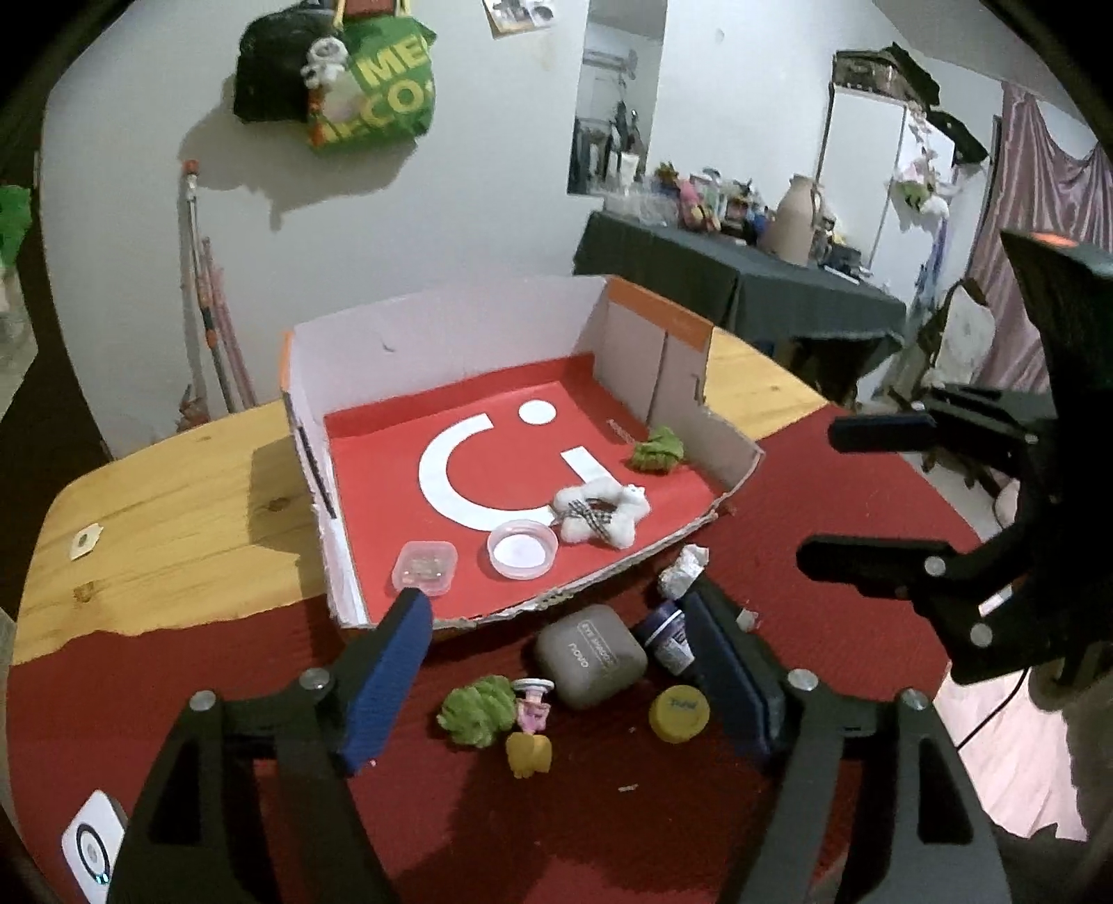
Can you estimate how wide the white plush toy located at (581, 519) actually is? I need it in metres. 0.059 metres
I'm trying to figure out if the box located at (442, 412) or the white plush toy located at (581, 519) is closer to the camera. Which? the white plush toy
